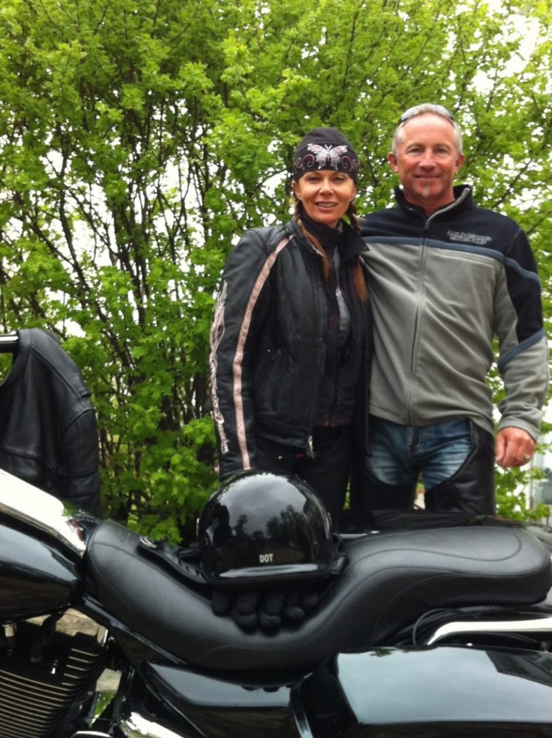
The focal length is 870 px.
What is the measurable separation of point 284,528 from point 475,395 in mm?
1087

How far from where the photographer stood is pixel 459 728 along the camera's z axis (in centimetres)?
148

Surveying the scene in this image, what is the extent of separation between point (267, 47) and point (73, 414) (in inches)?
97.0

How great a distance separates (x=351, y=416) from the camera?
8.20 ft

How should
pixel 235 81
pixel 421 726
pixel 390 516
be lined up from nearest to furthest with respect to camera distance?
pixel 421 726 → pixel 390 516 → pixel 235 81

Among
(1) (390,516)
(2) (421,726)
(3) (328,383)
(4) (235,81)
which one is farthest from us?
(4) (235,81)

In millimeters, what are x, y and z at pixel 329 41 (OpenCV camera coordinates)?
(250, -1531, 4017)

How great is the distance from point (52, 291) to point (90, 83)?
1026 mm

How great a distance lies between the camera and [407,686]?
150 centimetres

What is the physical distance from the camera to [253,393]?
2.40 m

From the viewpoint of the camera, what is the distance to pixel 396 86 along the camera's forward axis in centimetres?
399

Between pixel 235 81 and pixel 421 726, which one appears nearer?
pixel 421 726

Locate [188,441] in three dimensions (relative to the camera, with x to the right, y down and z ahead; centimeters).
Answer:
(-42, 35, 417)

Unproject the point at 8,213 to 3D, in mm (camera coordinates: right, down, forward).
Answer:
(-1308, -761, 4257)

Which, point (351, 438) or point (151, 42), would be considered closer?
point (351, 438)

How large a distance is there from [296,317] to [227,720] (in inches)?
43.4

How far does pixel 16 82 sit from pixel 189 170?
3.02 ft

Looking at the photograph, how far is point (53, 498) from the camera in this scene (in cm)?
180

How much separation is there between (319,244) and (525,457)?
33.0 inches

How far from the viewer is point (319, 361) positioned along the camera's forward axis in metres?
2.37

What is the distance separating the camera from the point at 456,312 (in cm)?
252

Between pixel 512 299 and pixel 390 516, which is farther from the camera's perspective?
pixel 512 299

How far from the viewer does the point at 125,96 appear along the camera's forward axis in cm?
398
